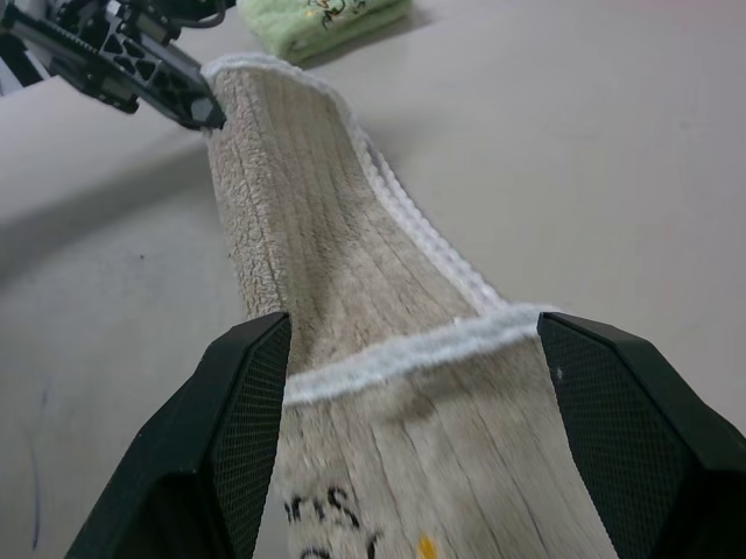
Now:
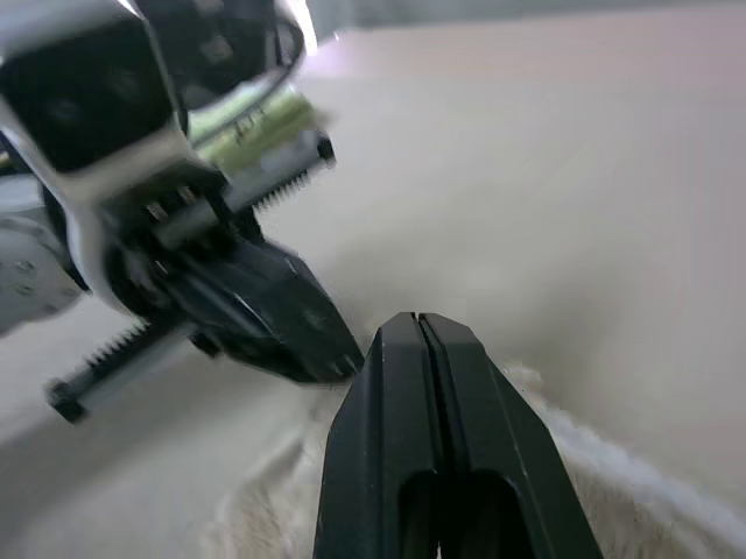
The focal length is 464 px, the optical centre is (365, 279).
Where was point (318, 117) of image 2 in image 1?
[414, 16]
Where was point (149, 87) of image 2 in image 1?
out of view
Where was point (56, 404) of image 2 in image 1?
moved
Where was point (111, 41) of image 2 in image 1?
out of view
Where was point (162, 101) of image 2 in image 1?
moved
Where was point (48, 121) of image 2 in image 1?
out of view
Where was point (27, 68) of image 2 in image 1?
out of view
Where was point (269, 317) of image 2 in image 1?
moved
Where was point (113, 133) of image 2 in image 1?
out of view
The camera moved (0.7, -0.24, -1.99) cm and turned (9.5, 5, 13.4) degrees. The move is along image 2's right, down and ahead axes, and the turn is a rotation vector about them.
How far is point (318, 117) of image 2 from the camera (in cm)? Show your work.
In image 1: (414, 16)
Lens distortion: small
Corrected for the turn = (414, 16) rotated by (-9.5, -5, -13.4) degrees = (322, 110)
Shift in y = 110 - 117 = -7 px, too small to triangulate
Depth ≈ 53.2 cm
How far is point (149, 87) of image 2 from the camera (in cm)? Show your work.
In image 1: out of view, so can't triangulate
Depth ≈ 13.3 cm
